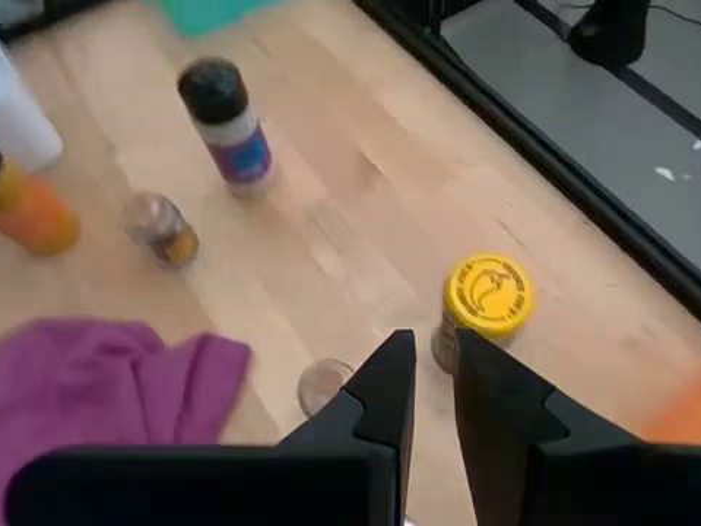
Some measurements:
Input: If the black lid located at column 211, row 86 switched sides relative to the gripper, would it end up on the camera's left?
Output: no
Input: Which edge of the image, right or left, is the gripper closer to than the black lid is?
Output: right
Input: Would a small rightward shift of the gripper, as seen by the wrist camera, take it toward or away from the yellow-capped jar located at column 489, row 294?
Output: toward
